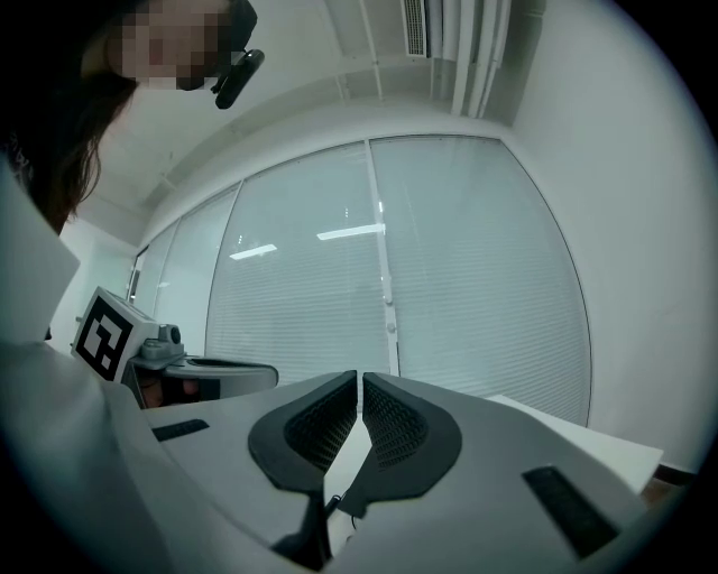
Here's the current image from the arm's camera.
Prompt: Tell me how far into the scene point (316,331) sits, measured from the camera. Reply in plain English.
Response: Along the camera's viewing axis, point (316,331) is 68.6 cm out.

Prompt: Point (328,176) to point (444,149), how far? Reply in plain English.
Response: The real-world distance between point (328,176) and point (444,149) is approximately 78.6 cm.

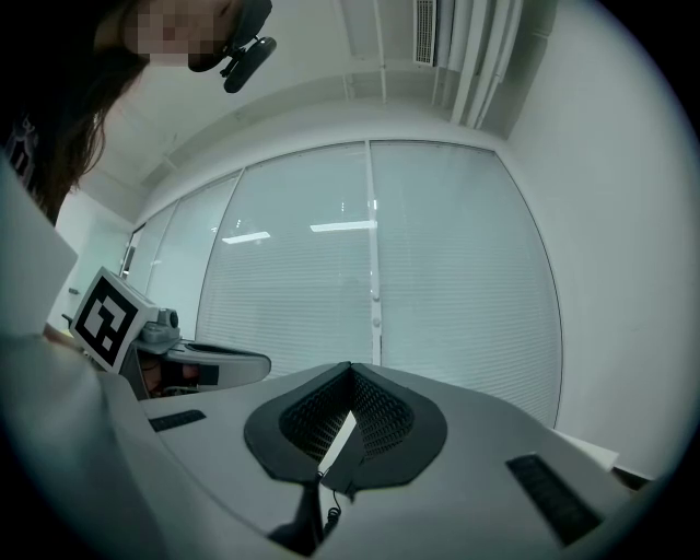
Prompt: Tell me how far into the scene point (352,213) sits, measured from the camera. Reply in plain English.
Response: Along the camera's viewing axis, point (352,213) is 83.7 cm out.

Prompt: Point (330,324) to point (352,213), how far? Reply in plain English.
Response: The real-world distance between point (330,324) and point (352,213) is approximately 56.8 cm.

